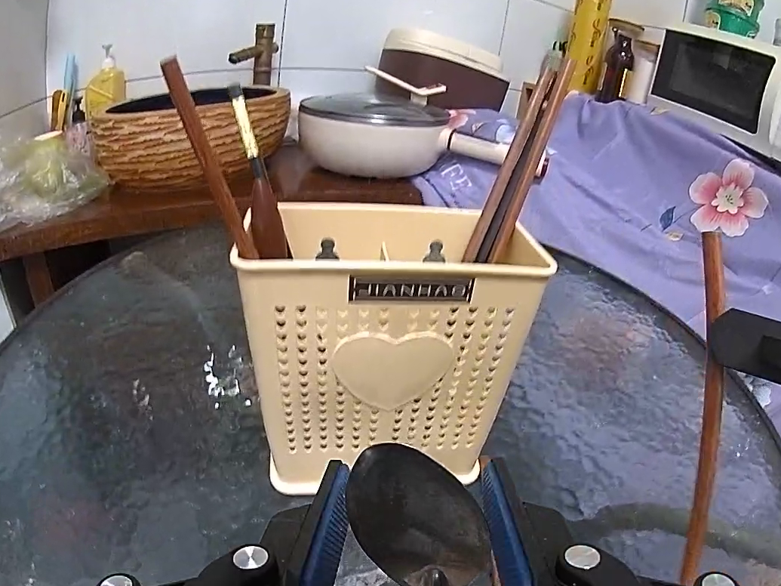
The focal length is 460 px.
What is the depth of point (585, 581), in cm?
7.0
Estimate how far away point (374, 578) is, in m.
0.23
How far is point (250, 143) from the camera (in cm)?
20.7
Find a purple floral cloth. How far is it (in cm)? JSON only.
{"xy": [723, 221], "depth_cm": 69.1}
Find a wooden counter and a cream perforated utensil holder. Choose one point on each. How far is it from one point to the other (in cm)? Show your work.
Wooden counter: at (66, 229), depth ~ 55.3 cm
Cream perforated utensil holder: at (395, 357), depth ~ 21.4 cm
Difference in the image plane ~ 57.5 cm
Depth difference = 55.3 - 21.4 = 33.9 cm
Total distance = sqrt(difference in the image plane**2 + depth difference**2) = sqrt(57.5**2 + 33.9**2) = 66.7 cm
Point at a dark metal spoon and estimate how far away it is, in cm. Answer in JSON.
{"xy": [413, 531], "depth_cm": 11.9}
